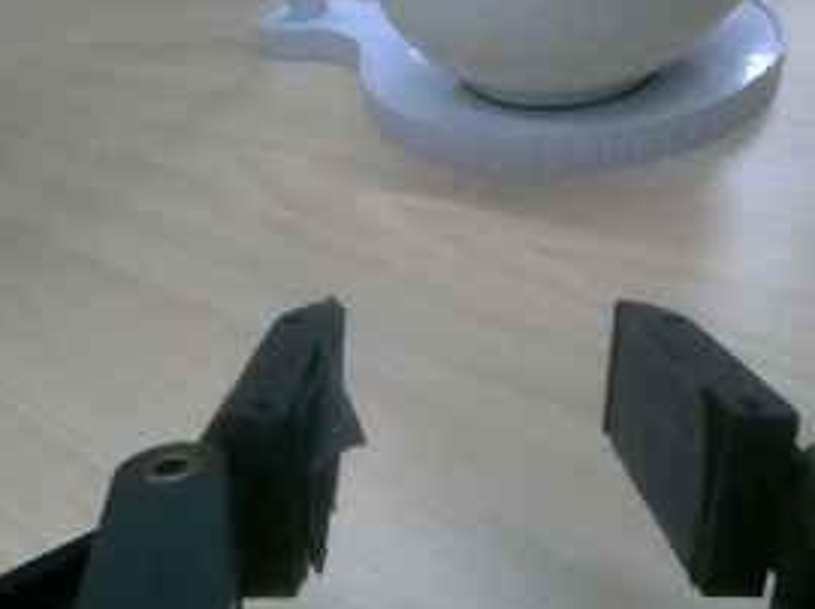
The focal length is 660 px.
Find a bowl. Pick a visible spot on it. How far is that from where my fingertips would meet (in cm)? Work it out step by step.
Where the fingertips would meet: pixel (467, 345), depth: about 11.2 cm
Bowl: pixel (550, 25), depth: about 18.4 cm
Forward = object depth - fingertip depth = 18.4 - 11.2 = 7.2 cm
Right of the fingertips: about 2.9 cm
Down from the fingertips: about -8.6 cm
Straight-line distance = sqrt(forward^2 + right^2 + down^2) = sqrt(7.2^2 + 2.9^2 + (-8.6)^2) = 11.6 cm
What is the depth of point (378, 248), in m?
0.208
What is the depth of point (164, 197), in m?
0.252
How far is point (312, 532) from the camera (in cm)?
7.9
